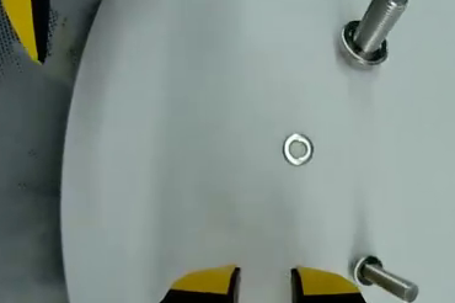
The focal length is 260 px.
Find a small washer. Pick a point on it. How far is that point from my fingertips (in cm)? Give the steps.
Where the fingertips would meet: pixel (261, 274), depth ≈ 12.5 cm
Small washer: pixel (298, 148), depth ≈ 16.1 cm
Ahead = object depth − fingertip depth = 16.1 − 12.5 = 3.6 cm
Right of the fingertips ≈ 2.4 cm
Down from the fingertips ≈ -6.6 cm
Straight-line distance = √(ahead² + right² + down²) = √(3.6² + 2.4² + (-6.6)²) = 7.9 cm
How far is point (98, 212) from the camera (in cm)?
15.6
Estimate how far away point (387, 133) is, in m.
0.162
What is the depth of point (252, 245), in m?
0.151
